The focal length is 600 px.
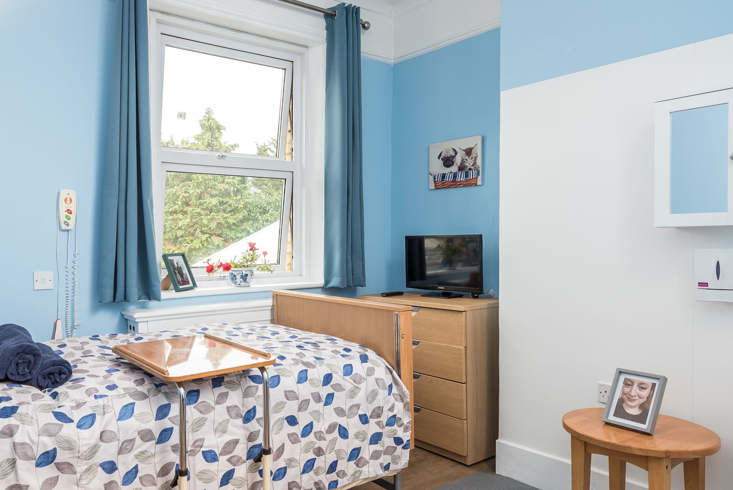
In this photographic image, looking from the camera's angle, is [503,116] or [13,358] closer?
[13,358]

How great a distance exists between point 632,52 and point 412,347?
62.0 inches

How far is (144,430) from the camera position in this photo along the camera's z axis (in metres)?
1.78

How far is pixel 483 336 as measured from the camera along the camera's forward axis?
11.0 ft

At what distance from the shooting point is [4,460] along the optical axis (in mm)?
1539

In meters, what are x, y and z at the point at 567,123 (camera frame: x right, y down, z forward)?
(0.89, -0.54, 2.96)

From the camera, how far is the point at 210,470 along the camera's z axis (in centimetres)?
192

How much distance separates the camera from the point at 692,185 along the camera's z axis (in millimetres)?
2439

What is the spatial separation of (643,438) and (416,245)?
191 cm

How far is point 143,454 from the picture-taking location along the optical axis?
5.81 feet

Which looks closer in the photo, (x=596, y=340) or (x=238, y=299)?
(x=596, y=340)

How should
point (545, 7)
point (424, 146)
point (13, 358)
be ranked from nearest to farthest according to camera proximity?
point (13, 358), point (545, 7), point (424, 146)

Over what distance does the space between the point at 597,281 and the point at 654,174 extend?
53 cm

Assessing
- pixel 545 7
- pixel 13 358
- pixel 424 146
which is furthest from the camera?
pixel 424 146

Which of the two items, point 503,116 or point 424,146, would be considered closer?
point 503,116

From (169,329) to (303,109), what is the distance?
1.76 metres

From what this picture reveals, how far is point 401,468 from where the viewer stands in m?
2.59

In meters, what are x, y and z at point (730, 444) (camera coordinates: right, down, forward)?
(1.35, 0.76, 2.43)

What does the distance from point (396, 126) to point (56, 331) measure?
2.67 meters

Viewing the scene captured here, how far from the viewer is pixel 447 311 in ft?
10.9

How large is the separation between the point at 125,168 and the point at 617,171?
7.53ft

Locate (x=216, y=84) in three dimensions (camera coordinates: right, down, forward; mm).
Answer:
(-938, -967, 3688)

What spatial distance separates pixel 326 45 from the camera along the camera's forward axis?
400 centimetres
